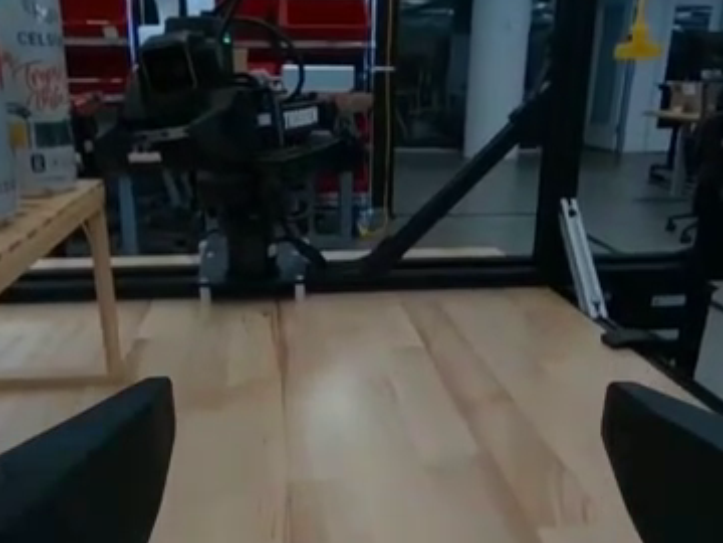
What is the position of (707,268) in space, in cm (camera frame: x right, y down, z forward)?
(43.9, -0.3, 83.1)

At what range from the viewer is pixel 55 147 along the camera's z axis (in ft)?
1.409

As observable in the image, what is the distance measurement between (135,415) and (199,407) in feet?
1.412

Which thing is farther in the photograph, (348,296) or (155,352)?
(348,296)

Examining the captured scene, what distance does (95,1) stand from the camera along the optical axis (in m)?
3.211

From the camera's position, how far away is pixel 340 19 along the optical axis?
3812 mm

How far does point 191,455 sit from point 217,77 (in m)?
0.345

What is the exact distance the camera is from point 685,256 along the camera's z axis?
840 millimetres

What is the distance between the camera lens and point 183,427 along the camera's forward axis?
469 millimetres

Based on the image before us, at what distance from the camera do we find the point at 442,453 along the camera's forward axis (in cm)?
44.4

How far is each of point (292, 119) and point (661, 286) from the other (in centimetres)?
50.5

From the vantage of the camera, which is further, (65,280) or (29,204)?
(65,280)

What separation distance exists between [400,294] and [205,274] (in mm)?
227

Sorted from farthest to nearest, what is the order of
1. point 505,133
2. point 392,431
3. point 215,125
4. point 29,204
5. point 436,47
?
point 436,47 → point 505,133 → point 215,125 → point 392,431 → point 29,204

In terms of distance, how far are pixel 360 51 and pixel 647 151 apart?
9.683ft

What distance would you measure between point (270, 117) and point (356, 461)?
0.330 m

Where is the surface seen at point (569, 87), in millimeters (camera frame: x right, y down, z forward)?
(232, -205, 741)

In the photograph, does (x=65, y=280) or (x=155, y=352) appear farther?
(x=65, y=280)

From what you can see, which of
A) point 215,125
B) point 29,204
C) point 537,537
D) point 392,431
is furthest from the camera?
point 215,125

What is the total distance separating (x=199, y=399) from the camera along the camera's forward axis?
0.511m

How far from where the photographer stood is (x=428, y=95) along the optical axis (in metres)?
5.053

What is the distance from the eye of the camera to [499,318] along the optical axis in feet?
2.286

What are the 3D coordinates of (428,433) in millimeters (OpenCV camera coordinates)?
(48, 117, 467)
